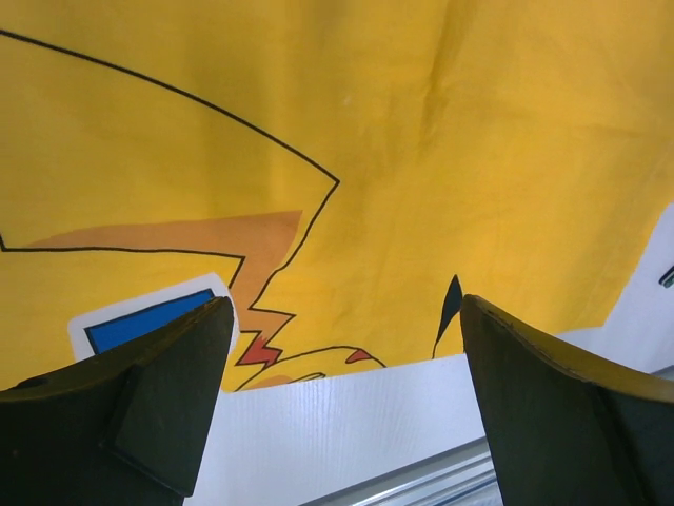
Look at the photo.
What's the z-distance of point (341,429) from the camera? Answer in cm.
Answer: It's roughly 33.1 cm from the lens.
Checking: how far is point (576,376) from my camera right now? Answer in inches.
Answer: 3.0 in.
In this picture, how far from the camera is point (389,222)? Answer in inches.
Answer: It's about 9.8 in away.
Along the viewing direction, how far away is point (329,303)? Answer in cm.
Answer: 26.0 cm or so.
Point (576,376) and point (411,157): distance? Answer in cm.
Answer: About 17.5 cm.
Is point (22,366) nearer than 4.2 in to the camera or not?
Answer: nope
